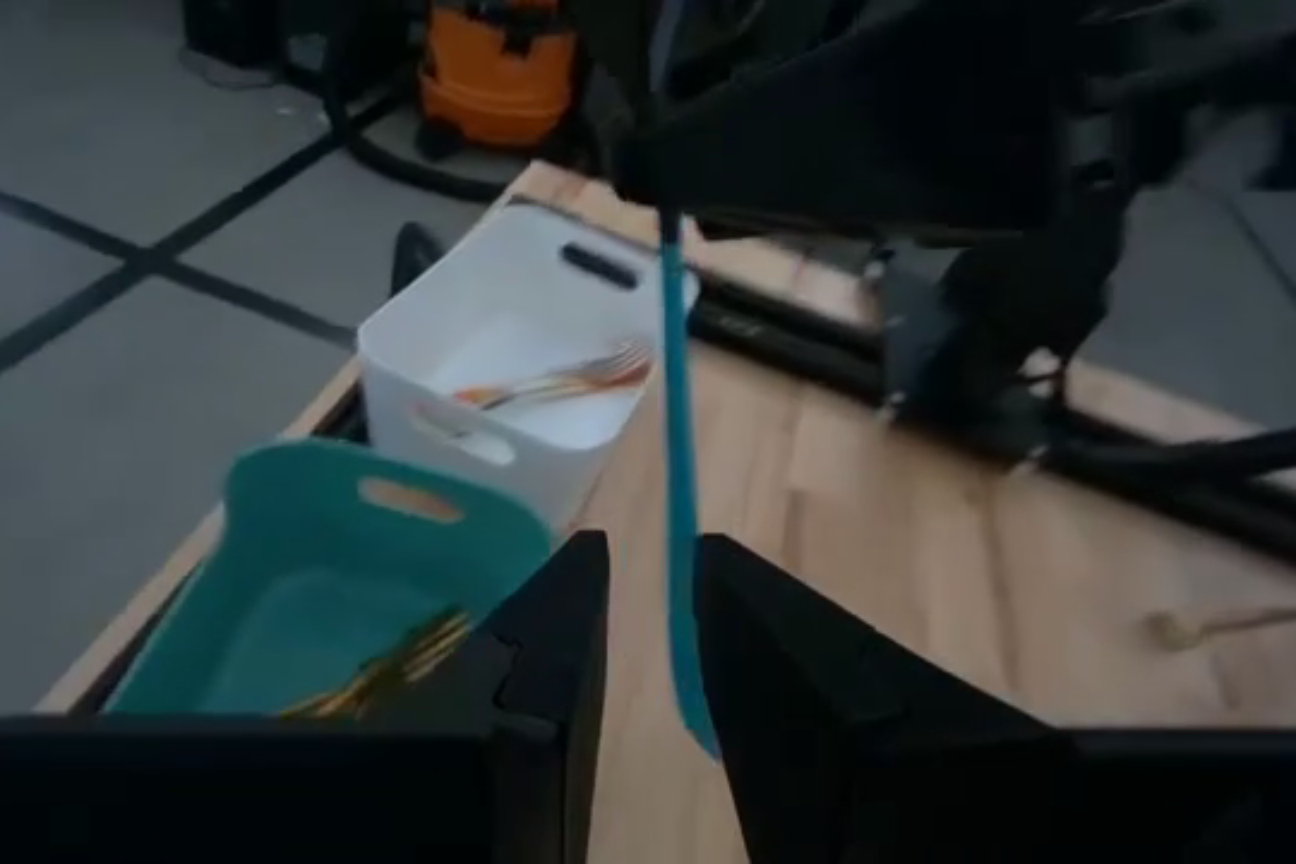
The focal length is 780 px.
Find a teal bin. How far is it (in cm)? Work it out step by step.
Pixel: (366, 541)
Endpoints: (252, 455), (353, 672)
Apparent size = sqrt((353 - 252)**2 + (672 - 455)**2) = 239 px
Actual size ~ 10.6 cm
Depth = focal length * actual size / apparent size = 780 * 10.6 / 239 = 34.6 cm
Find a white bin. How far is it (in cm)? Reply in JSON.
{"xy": [522, 308], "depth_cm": 53.6}
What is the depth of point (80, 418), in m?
1.408
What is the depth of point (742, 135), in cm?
14.0
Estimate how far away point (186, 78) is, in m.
2.426
